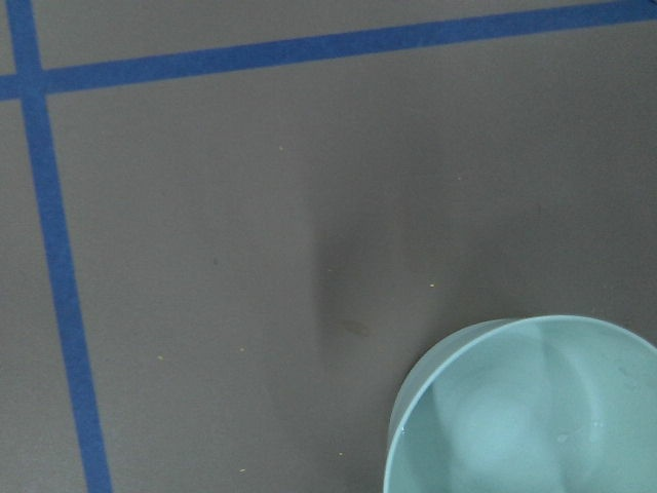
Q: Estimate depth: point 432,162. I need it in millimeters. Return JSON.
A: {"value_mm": 196}
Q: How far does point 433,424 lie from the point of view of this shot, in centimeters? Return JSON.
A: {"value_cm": 20.2}
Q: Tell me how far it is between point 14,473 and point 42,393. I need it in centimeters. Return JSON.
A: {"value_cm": 3.5}
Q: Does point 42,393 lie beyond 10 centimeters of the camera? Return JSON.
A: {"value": true}
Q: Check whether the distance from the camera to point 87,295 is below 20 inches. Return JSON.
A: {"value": true}
